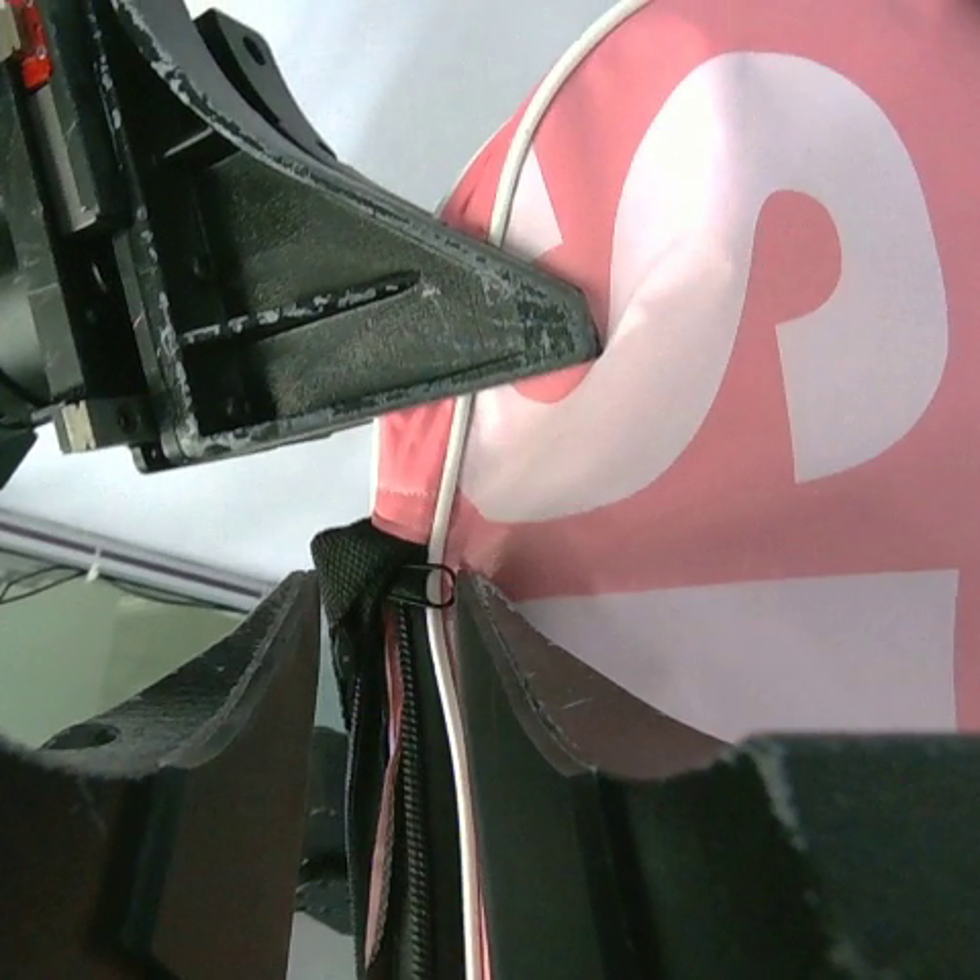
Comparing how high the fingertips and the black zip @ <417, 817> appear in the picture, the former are higher.
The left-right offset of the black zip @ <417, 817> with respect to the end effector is 0.7 centimeters to the right.
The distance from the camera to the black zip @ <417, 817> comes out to 15.4 centimeters.
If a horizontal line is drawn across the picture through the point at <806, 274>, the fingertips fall below it.
